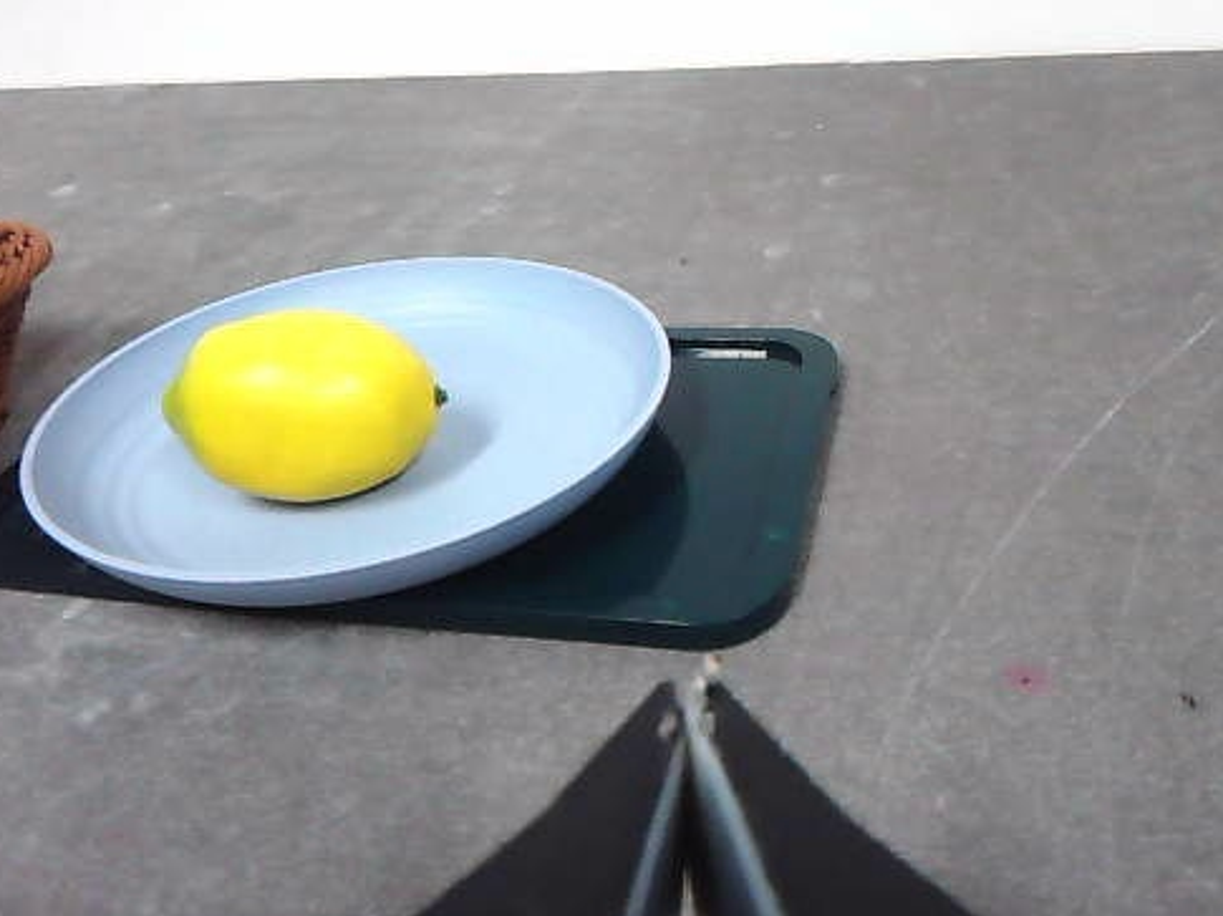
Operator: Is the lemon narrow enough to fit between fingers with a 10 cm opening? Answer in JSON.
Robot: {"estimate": true}
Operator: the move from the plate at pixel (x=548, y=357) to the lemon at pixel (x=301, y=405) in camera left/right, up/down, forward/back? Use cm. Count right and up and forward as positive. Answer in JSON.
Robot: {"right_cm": -5.8, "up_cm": -2.3, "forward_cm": -8.4}
